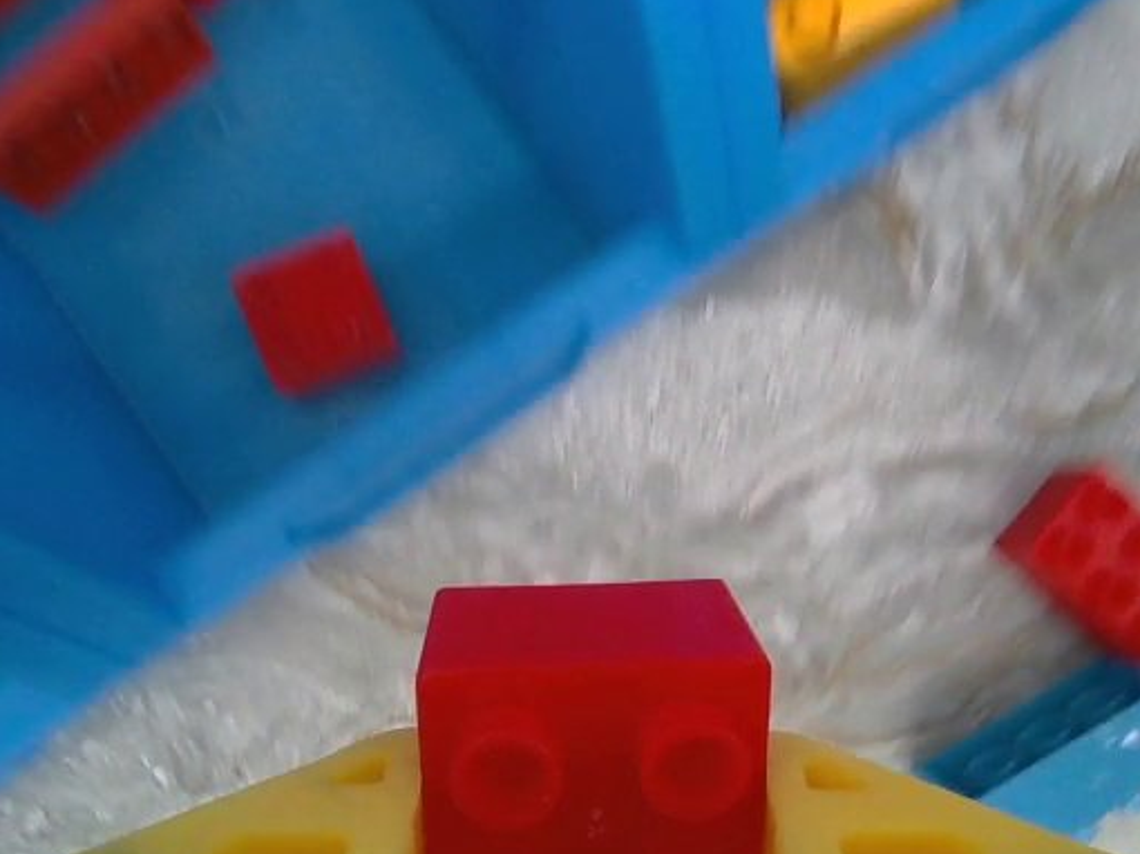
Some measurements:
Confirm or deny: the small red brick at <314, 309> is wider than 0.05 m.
no
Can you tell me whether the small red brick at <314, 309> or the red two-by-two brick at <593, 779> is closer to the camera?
the red two-by-two brick
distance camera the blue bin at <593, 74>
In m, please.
approx. 0.165 m
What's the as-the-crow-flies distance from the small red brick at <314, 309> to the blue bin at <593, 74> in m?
approx. 0.090 m
